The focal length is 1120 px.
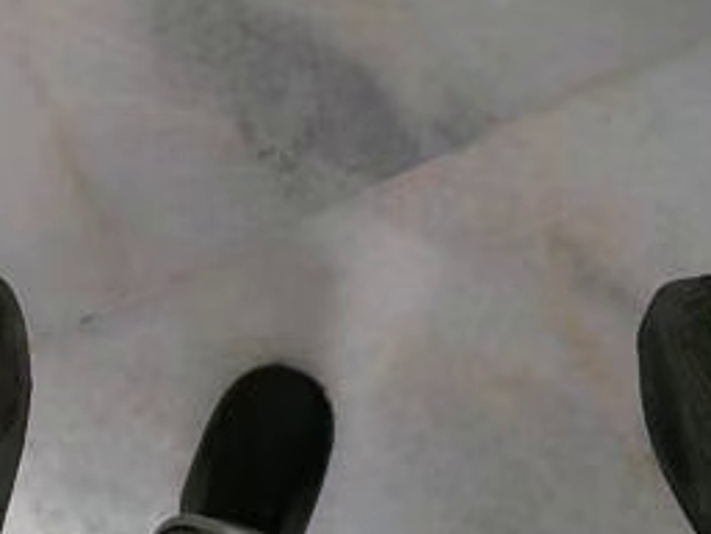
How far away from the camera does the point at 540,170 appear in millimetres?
648

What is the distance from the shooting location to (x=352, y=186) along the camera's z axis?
0.641 m

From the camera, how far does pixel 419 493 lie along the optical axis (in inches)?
25.72

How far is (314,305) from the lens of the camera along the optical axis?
64.6 cm

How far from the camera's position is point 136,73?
629 millimetres

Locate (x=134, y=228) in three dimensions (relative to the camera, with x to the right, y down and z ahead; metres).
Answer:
(-0.128, -0.023, 0.636)

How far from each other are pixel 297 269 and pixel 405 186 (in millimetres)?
77

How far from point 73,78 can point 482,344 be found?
27.9 cm

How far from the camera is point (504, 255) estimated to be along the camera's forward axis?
0.650 metres

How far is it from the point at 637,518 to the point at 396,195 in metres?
0.224

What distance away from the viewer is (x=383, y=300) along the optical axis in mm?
648

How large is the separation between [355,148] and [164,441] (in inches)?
7.96

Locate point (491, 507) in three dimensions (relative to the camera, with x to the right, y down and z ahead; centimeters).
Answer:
(7.4, 13.5, 65.5)

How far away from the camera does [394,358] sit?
0.650 m

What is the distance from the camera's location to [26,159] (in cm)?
62.8

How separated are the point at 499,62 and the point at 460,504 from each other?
250 mm

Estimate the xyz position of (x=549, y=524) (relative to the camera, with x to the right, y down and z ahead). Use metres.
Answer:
(0.106, 0.144, 0.657)

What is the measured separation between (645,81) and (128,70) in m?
0.287
